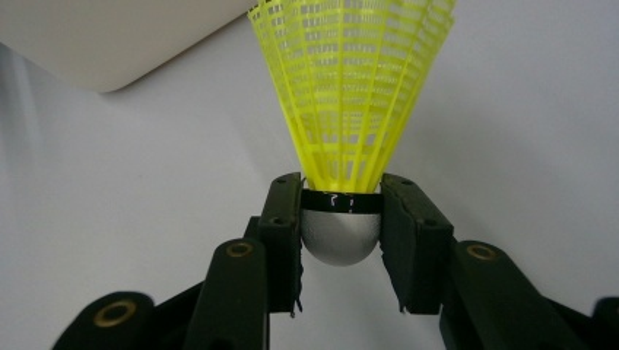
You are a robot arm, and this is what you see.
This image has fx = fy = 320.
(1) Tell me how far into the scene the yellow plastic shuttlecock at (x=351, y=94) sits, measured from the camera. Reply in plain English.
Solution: In camera coordinates, the yellow plastic shuttlecock at (x=351, y=94) has a depth of 85 millimetres.
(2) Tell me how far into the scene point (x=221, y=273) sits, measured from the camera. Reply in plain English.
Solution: In camera coordinates, point (x=221, y=273) has a depth of 63 millimetres.
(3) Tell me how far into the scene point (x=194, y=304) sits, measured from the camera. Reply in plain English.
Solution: In camera coordinates, point (x=194, y=304) has a depth of 66 millimetres.
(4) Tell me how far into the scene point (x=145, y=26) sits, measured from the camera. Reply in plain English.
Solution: In camera coordinates, point (x=145, y=26) has a depth of 183 millimetres.
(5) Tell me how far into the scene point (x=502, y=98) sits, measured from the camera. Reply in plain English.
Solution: In camera coordinates, point (x=502, y=98) has a depth of 164 millimetres.
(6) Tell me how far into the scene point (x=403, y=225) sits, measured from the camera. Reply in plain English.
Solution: In camera coordinates, point (x=403, y=225) has a depth of 80 millimetres.
